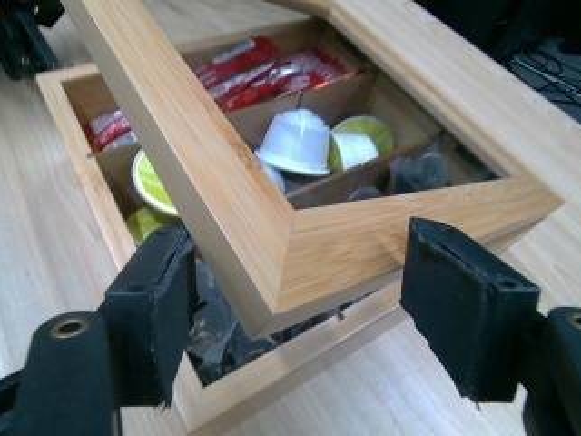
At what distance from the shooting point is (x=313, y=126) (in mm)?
251

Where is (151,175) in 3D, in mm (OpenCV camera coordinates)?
(-75, -23, 208)

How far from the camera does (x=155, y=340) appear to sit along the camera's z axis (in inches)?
2.60

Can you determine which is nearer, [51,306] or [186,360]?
[186,360]

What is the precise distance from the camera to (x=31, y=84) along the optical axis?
331 millimetres

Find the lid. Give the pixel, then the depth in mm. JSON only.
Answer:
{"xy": [309, 246], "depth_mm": 98}

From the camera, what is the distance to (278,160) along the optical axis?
248 millimetres

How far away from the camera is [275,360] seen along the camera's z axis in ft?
0.54

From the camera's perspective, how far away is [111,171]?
217 mm

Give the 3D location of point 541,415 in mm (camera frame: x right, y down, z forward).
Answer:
(41, 32, 66)

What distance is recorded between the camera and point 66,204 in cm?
27.1

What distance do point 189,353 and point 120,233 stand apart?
0.07 m

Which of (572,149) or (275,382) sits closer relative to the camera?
(275,382)

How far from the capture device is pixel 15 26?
27.0 centimetres

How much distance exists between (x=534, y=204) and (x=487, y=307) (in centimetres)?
17.0

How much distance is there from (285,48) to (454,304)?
286 mm
